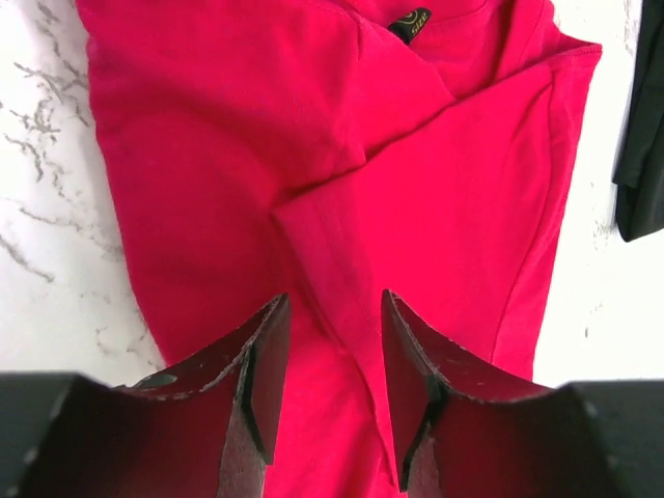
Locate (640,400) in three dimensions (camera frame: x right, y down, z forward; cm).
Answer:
(2.4, 1.2, 3.2)

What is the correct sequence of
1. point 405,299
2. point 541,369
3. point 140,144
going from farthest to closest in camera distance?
1. point 541,369
2. point 405,299
3. point 140,144

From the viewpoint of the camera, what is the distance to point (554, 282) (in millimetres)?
292

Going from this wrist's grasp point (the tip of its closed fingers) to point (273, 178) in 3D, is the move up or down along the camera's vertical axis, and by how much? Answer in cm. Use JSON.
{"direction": "up", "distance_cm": 4.2}

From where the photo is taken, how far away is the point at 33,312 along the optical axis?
0.372ft

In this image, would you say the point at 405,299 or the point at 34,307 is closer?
the point at 34,307

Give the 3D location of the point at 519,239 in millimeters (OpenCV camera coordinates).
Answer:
(103, -7, 231)

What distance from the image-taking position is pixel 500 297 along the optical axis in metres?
0.232

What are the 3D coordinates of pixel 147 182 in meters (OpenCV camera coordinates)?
(-0.055, -0.020, 0.117)

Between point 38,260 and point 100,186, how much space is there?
0.026 meters

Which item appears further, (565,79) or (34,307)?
(565,79)

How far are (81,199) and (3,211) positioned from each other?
18 mm

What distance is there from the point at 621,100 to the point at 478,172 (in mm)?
188

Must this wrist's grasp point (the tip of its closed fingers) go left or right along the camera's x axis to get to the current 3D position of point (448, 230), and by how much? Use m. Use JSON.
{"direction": "right", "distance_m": 0.055}

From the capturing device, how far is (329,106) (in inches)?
4.96

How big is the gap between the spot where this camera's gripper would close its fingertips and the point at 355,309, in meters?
0.016

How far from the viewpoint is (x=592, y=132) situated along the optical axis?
283 millimetres

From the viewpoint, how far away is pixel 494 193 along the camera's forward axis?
0.212 metres

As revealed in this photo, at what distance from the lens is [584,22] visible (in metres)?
0.250

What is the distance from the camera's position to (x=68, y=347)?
12.0 centimetres

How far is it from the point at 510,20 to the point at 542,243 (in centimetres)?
12.1

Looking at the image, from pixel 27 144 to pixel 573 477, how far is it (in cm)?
13.3

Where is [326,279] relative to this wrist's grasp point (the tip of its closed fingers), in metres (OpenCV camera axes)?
(-0.003, -0.008, 0.001)

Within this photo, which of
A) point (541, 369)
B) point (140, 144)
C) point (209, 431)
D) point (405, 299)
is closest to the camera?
point (209, 431)

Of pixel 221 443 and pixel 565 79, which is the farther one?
pixel 565 79

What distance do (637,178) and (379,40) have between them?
0.281m

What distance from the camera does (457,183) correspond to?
19.4cm
